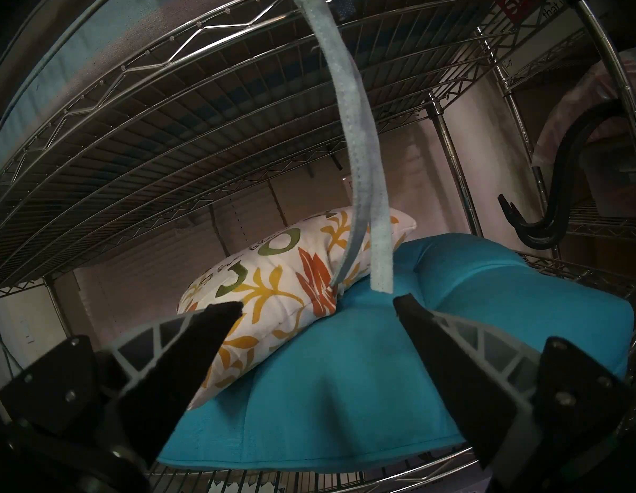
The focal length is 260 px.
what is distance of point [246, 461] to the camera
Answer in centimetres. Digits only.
18.7
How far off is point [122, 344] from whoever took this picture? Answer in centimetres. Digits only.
6.9
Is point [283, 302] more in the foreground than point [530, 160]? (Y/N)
Y
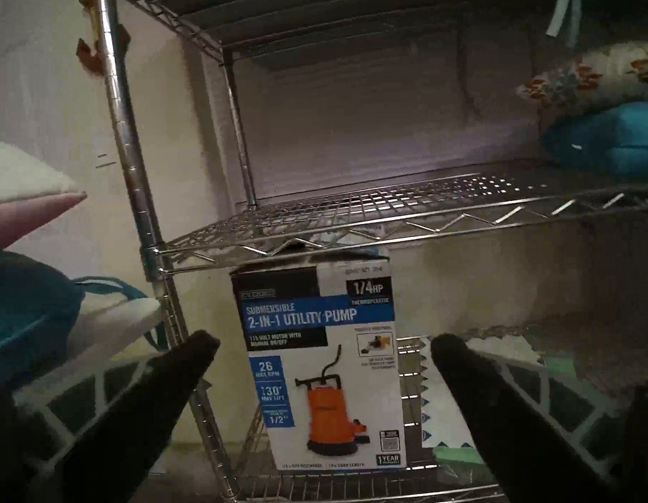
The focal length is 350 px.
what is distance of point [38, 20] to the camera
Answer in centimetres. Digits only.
83.1
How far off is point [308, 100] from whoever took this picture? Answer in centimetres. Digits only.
88.6
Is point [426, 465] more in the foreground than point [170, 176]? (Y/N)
Y
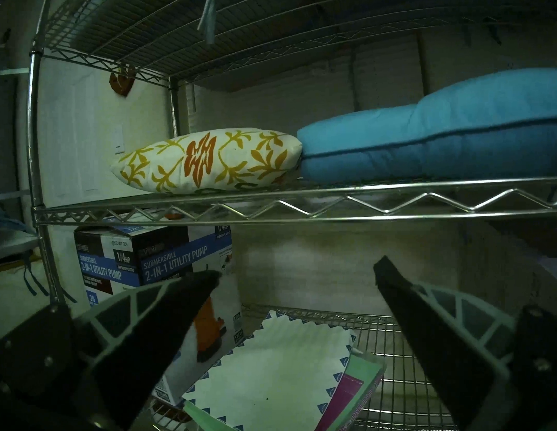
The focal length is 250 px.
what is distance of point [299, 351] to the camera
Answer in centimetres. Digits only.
49.1
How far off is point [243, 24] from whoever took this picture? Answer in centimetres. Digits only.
50.5
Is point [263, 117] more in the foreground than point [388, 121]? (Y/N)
N
